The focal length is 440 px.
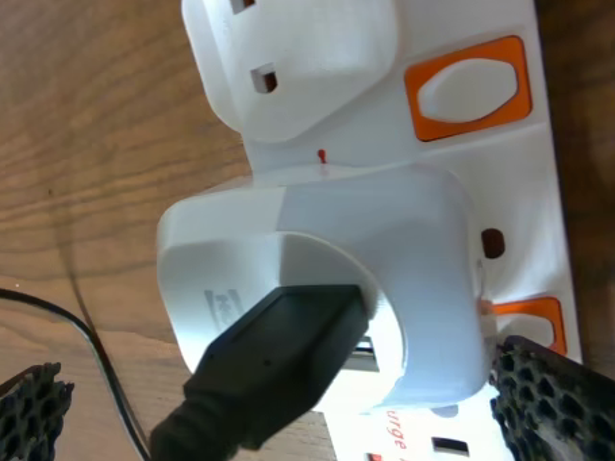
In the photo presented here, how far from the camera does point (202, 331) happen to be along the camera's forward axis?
0.09 metres

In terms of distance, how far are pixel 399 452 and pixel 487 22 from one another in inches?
4.22

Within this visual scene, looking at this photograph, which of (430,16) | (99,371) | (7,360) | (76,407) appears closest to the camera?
(430,16)

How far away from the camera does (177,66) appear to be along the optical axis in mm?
142

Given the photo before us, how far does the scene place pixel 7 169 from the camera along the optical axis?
204mm

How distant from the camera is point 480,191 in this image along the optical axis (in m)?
0.09

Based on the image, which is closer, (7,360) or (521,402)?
(521,402)

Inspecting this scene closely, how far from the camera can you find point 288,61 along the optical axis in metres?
0.10

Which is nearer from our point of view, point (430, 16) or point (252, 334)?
point (252, 334)

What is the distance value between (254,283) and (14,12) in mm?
170

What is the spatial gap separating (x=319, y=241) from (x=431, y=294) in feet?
0.06

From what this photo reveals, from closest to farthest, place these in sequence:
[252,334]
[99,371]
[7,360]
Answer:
1. [252,334]
2. [99,371]
3. [7,360]

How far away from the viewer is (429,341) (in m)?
0.07

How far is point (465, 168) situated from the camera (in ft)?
0.30

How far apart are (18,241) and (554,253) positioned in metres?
0.24

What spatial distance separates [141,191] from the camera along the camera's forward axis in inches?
6.66

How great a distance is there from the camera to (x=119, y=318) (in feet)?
0.67

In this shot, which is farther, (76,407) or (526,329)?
(76,407)

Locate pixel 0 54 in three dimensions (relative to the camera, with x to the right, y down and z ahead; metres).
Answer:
(-0.134, -0.077, 0.177)

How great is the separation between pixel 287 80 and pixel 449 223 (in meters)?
0.05

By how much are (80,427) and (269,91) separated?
0.870 ft

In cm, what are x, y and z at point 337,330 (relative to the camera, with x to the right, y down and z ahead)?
(0.4, 1.4, 6.1)

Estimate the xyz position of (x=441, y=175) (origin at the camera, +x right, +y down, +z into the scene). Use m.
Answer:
(0.023, -0.010, 0.079)
